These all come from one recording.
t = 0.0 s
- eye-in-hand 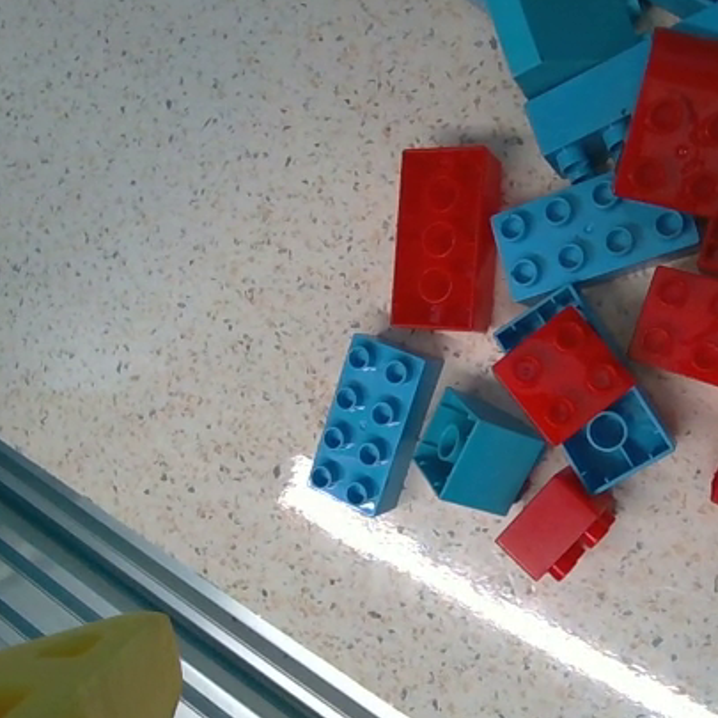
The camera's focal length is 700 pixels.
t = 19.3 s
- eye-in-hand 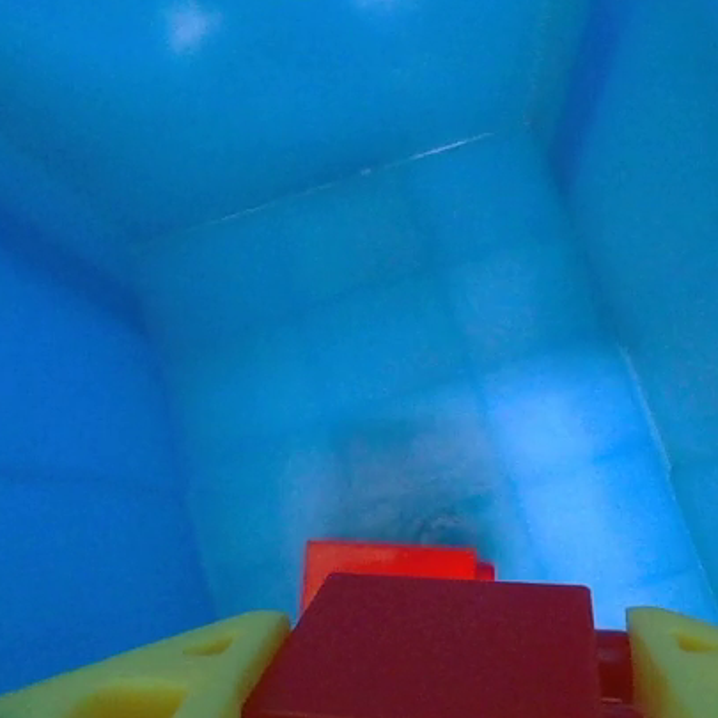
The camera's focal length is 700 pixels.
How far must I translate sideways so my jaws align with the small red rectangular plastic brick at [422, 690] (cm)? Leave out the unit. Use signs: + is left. 0.3
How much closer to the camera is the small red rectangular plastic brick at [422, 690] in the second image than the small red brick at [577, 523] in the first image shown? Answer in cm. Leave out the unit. 14.7
